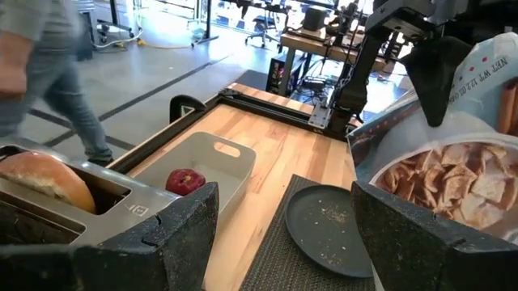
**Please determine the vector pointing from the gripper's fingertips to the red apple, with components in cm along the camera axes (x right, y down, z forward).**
(-13.0, 3.1, 29.9)

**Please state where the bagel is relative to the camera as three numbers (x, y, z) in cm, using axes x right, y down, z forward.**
(-17.3, 2.5, 20.7)

